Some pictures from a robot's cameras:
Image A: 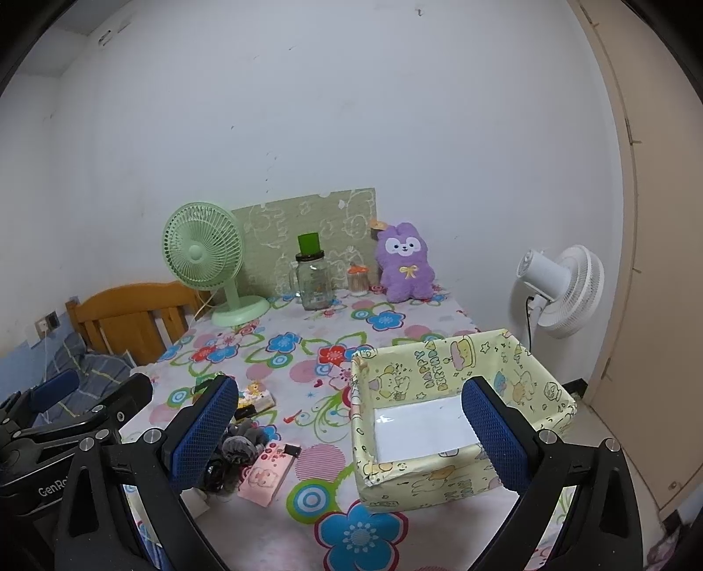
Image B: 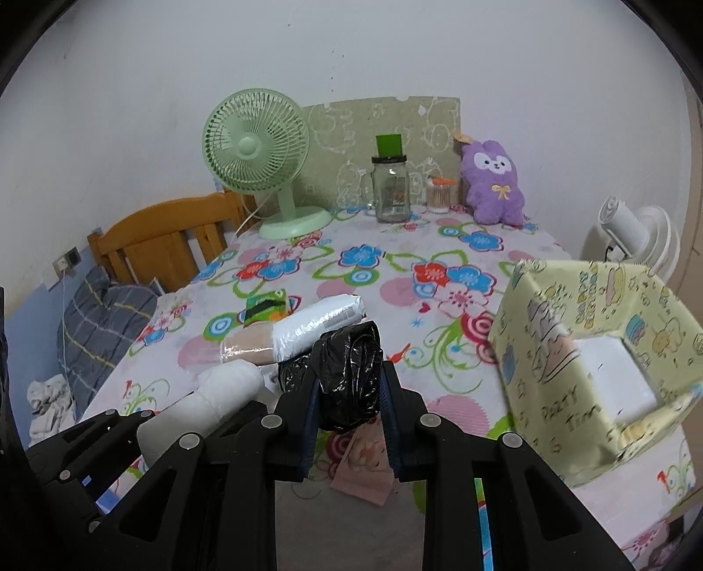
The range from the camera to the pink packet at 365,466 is 159 mm.
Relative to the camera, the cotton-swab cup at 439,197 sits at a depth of 547 mm.
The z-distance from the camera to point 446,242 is 441 mm.
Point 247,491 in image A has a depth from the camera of 222 mm.
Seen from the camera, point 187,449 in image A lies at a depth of 62 mm.
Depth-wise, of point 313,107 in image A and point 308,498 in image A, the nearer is point 308,498 in image A.
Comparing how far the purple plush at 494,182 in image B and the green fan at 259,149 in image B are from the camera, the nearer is the green fan.
